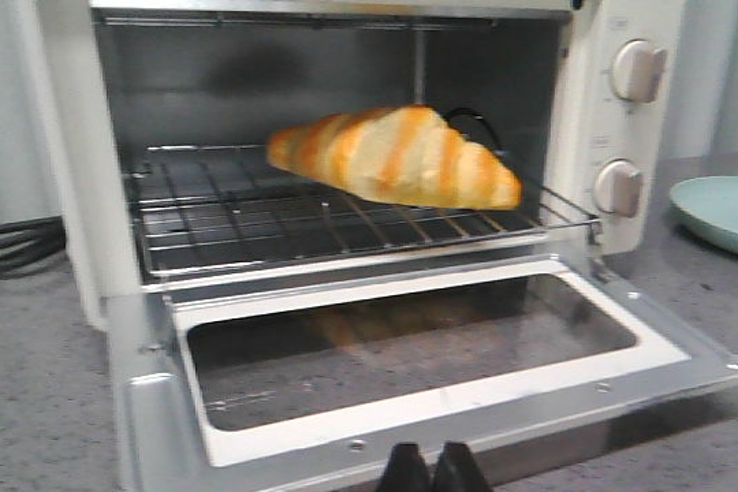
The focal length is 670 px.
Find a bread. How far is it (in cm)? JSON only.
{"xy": [403, 156], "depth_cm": 37.8}
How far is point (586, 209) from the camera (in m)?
0.450
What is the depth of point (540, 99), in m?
0.448
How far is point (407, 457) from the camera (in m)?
0.105
